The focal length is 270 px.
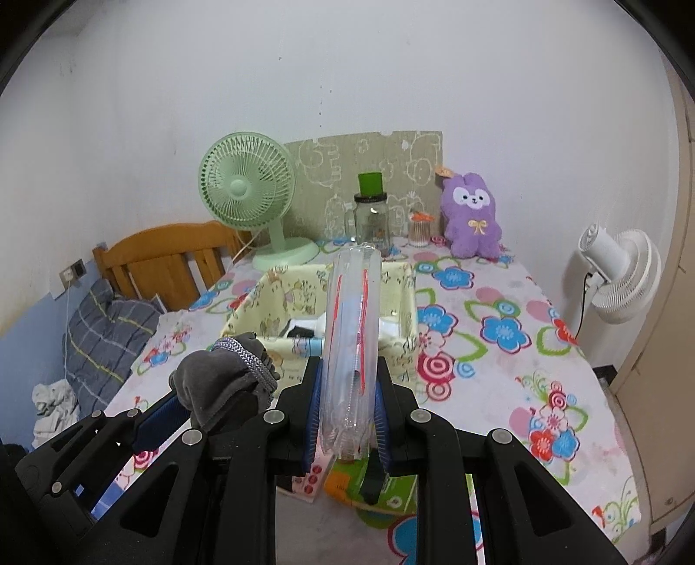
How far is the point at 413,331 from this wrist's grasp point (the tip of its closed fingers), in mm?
112

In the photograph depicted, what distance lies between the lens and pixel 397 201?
25.96 inches

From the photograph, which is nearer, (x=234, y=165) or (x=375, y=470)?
(x=375, y=470)

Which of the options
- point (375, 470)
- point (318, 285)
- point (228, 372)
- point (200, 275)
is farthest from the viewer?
point (200, 275)

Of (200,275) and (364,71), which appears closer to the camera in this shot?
(364,71)

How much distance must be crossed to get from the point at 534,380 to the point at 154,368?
0.56 meters

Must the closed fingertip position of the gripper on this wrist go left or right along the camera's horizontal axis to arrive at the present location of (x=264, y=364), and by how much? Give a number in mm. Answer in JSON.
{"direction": "left", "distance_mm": 43}

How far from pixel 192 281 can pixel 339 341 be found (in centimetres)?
97.5

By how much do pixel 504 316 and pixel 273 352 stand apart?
344 mm

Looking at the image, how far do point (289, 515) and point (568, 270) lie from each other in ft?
3.13

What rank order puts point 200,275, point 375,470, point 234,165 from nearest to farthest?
point 375,470 < point 234,165 < point 200,275

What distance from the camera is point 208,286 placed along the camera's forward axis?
0.87 metres

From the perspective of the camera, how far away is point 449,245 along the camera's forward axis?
2.031ft

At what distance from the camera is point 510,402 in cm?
24.3

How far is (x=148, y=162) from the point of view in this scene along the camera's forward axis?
66.0 centimetres

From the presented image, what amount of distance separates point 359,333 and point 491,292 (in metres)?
0.41

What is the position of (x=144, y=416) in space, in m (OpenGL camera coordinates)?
(-0.093, -0.055, -0.089)

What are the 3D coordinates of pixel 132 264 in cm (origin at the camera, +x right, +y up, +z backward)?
(-92.1, 14.6, -88.3)

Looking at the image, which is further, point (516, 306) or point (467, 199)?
point (467, 199)

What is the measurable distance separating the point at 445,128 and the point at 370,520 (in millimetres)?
741

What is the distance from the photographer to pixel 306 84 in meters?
0.52

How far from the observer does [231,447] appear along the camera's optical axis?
0.216 ft

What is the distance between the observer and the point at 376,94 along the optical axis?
1.684 ft

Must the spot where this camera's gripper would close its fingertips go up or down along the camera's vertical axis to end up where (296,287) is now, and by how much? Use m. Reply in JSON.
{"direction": "up", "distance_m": 0.051}

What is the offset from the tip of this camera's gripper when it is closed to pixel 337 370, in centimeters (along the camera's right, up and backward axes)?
(-0.4, 0.9, 2.9)

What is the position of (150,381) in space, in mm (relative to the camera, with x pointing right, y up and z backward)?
(-308, -132, -327)

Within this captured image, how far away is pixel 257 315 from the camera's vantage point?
31.9 cm
